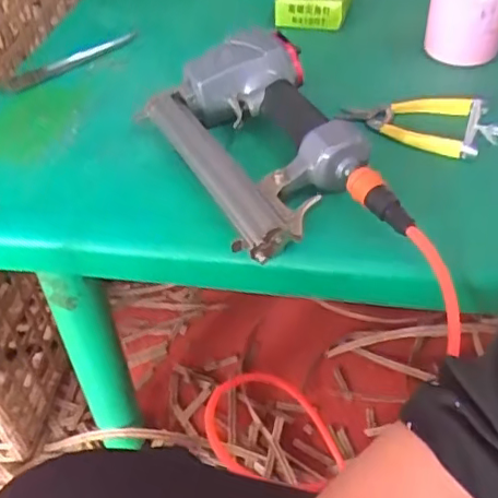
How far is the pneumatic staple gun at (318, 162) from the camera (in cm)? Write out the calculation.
Opposite edges: (268, 30), (403, 234)
Actual size ~ 19.9 cm
Size in the image = sqrt((403 - 268)**2 + (234 - 30)**2) = 245 px
Focal length ~ 640 px
Distance = focal length * actual size / size in the image = 640 * 19.9 / 245 = 52.0 cm
